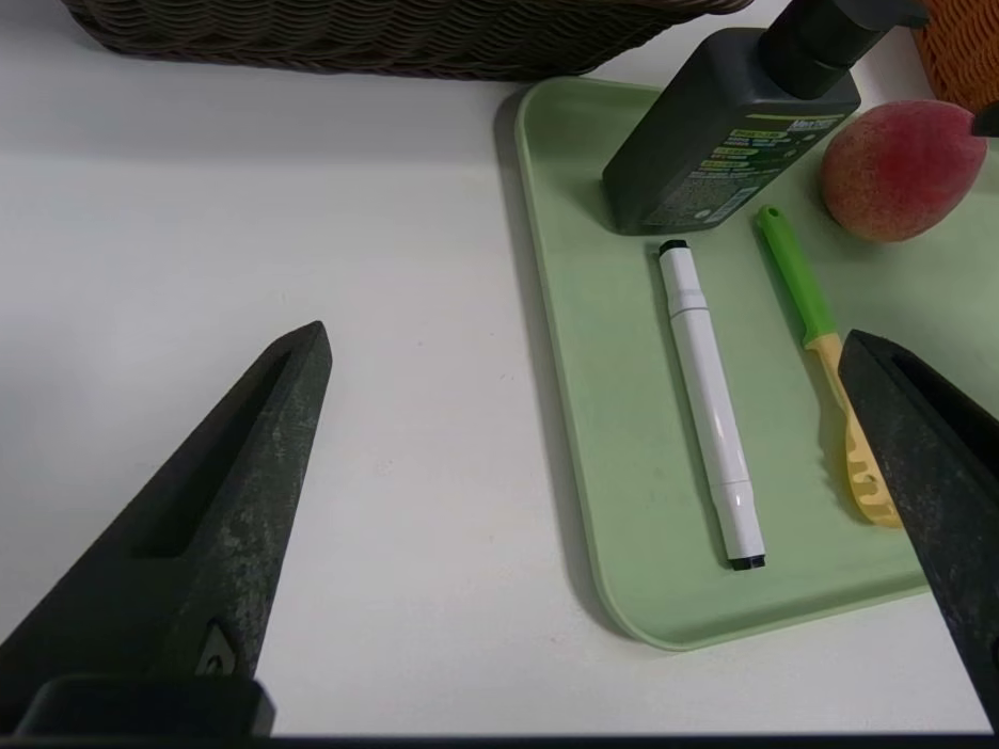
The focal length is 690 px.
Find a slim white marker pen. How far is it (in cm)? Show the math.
Location: (698, 352)
Endpoints: (672, 240), (749, 568)
Apparent size = sqrt((749 - 672)**2 + (568 - 240)**2) = 337 px
Actual size ~ 15.1 cm
Distance from the camera = focal length * actual size / apparent size = 690 * 15.1 / 337 = 30.9 cm
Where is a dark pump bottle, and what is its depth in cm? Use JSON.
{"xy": [760, 94], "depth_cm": 24.7}
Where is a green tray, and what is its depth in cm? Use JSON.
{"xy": [973, 293], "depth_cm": 41.6}
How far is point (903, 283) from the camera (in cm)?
39.6
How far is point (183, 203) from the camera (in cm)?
26.9
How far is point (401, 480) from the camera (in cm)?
26.4
